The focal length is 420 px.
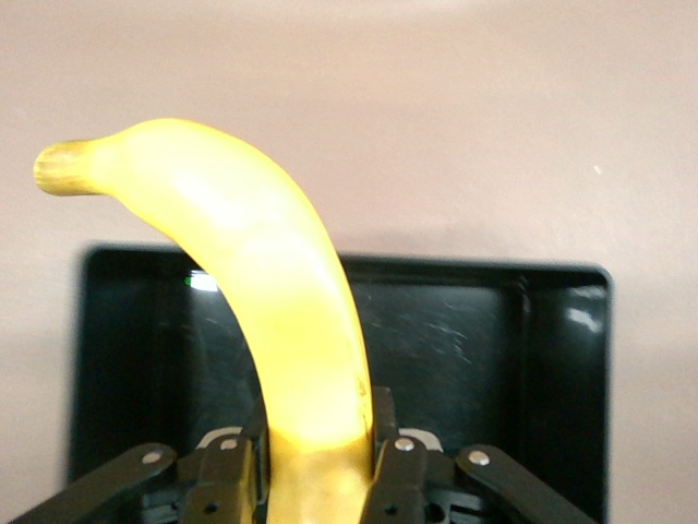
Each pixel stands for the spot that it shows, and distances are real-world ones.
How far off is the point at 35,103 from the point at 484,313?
0.411 m

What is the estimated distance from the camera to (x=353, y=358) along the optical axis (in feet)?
0.408

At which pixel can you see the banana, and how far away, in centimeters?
[273,295], 11.5 centimeters

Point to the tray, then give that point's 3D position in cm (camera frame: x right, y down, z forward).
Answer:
(470, 338), at (9.6, 5.9, 34.5)

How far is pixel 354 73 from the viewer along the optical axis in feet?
1.164

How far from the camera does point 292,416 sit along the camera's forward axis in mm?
124

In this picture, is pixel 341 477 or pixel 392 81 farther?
pixel 392 81

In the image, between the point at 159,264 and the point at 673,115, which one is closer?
the point at 159,264

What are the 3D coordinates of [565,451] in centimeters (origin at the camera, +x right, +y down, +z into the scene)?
(14.8, 12.8, 29.2)

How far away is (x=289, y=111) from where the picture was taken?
0.352 meters

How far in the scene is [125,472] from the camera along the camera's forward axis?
4.12 inches

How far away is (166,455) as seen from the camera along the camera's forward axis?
4.38 inches

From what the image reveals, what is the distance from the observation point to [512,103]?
1.171 ft

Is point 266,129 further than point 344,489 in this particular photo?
Yes

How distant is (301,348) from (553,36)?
0.377 m

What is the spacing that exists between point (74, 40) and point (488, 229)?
14.97 inches

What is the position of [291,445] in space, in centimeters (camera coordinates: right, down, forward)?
(-1.8, 5.4, 12.6)

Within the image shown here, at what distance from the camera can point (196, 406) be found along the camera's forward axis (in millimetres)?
342

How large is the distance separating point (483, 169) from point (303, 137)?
0.153 metres
